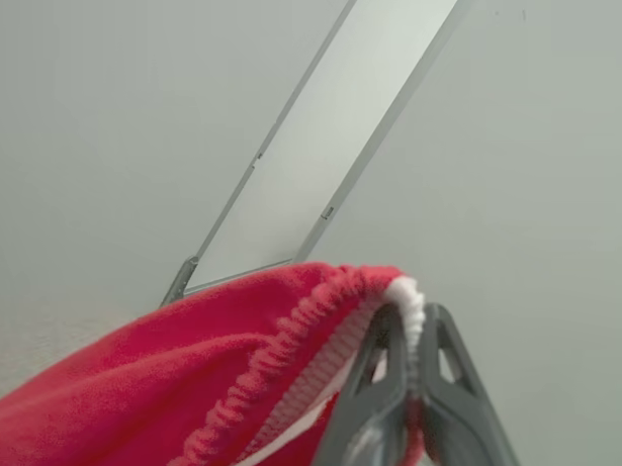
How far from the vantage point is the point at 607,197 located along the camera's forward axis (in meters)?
0.771

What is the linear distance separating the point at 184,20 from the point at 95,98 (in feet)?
0.585

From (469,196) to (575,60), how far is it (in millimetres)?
290

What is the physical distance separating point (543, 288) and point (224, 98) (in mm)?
660

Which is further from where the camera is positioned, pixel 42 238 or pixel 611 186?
pixel 42 238

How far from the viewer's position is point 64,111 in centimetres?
78.0

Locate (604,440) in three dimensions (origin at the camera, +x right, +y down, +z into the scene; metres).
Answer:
(0.523, 0.374, 0.772)

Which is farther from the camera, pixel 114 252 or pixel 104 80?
pixel 114 252

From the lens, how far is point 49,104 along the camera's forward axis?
0.755 metres

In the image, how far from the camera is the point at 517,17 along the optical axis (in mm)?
809

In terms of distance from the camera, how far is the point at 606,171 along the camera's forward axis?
0.773 m

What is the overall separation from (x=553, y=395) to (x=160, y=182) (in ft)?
2.643

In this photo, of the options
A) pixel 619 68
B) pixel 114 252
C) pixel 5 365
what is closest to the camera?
pixel 5 365

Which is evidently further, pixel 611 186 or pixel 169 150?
pixel 169 150

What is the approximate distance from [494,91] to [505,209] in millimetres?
202

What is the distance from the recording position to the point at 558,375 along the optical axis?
793 mm

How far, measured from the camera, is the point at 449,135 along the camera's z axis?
0.839m

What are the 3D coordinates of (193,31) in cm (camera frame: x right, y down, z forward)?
(-17.7, -31.6, 86.4)

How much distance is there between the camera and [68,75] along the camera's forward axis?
2.469 ft

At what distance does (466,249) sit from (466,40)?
1.157 feet

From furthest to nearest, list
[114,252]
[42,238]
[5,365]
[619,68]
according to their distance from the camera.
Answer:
[114,252]
[42,238]
[619,68]
[5,365]

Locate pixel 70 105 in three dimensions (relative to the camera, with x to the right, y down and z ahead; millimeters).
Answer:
(-325, -174, 781)

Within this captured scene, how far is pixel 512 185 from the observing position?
81.9 cm
